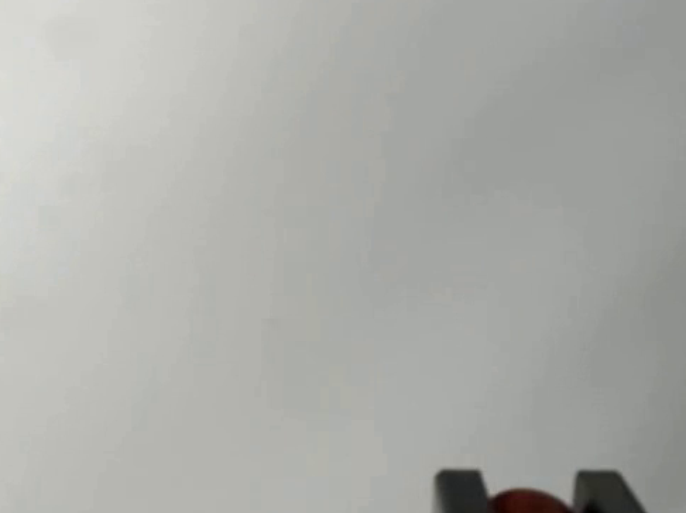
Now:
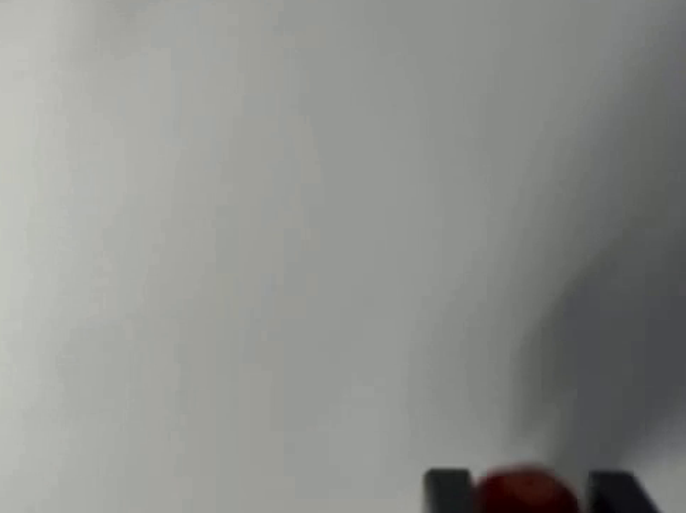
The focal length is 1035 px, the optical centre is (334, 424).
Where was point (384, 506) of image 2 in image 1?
[256, 264]
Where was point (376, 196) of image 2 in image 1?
[283, 96]
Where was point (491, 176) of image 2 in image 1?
[339, 99]
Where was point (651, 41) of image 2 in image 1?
[419, 53]
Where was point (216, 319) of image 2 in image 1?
[193, 141]
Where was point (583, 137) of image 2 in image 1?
[383, 91]
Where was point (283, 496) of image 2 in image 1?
[204, 247]
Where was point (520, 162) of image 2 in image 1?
[353, 96]
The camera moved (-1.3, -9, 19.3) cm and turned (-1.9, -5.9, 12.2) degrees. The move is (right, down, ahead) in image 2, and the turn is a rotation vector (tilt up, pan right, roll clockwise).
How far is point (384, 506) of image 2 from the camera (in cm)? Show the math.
Same point in image 1: (256, 264)
Lens distortion: small
Without the rotation = (256, 264) rotated by (1.9, 5.9, -12.2) degrees = (326, 238)
Disparity in y = 238 − 506 = -268 px
Pixels from centre = 238 − 424 = -186 px
Depth = (focal length × move down − pixels from centre × move ahead) ÷ disparity = (1035 × (-9) − (-186) × 19.3) ÷ (-268) = (-9315 − (-3589.8)) ÷ (-268) = -5725.2 ÷ (-268) = 21.4 cm
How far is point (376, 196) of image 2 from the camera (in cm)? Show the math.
Same point in image 1: (283, 96)
Lens distortion: small
Without the rotation = (283, 96) rotated by (1.9, 5.9, -12.2) degrees = (316, 66)
Disparity in y = 66 − 196 = -130 px
Pixels from centre = 66 − 424 = -358 px
Depth = (focal length × move down − pixels from centre × move ahead) ÷ disparity = (1035 × (-9) − (-358) × 19.3) ÷ (-130) = (-9315 − (-6909.4)) ÷ (-130) = -2405.6 ÷ (-130) = 18.5 cm
